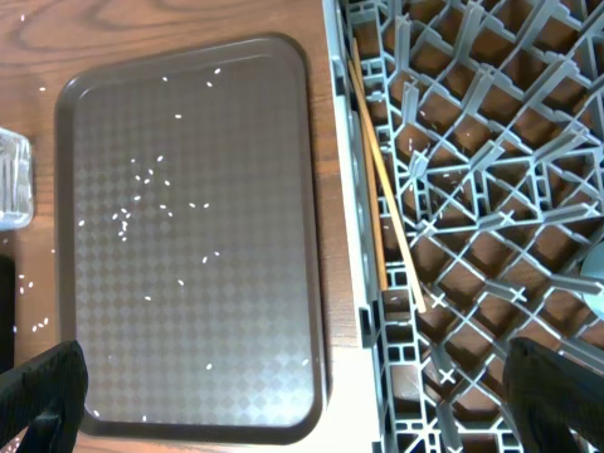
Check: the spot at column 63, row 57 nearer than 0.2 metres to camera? no
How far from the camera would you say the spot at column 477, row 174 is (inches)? around 14.3 inches
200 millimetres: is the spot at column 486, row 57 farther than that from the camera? yes
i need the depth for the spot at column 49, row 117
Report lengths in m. around 0.489 metres
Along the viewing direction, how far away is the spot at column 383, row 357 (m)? around 0.366 metres
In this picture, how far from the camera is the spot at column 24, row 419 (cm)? around 7.0 centimetres
